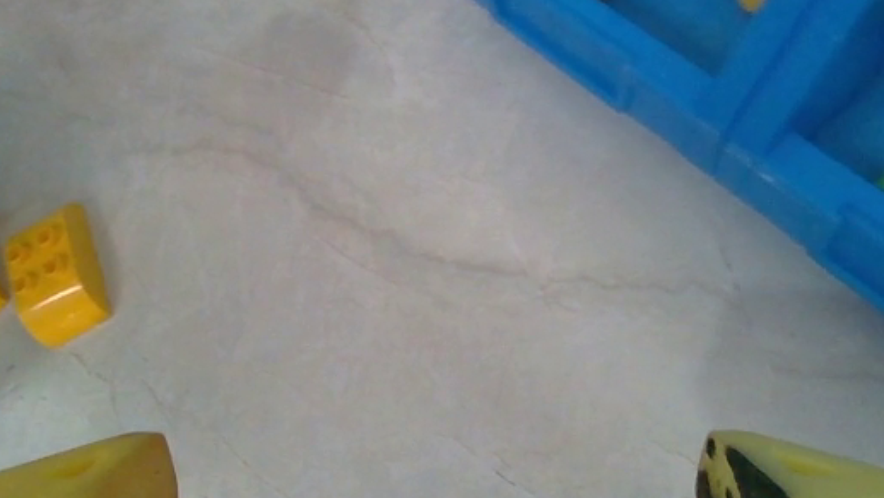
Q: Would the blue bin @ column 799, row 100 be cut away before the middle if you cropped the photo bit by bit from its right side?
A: yes
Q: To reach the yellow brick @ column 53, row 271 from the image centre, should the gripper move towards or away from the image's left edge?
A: towards
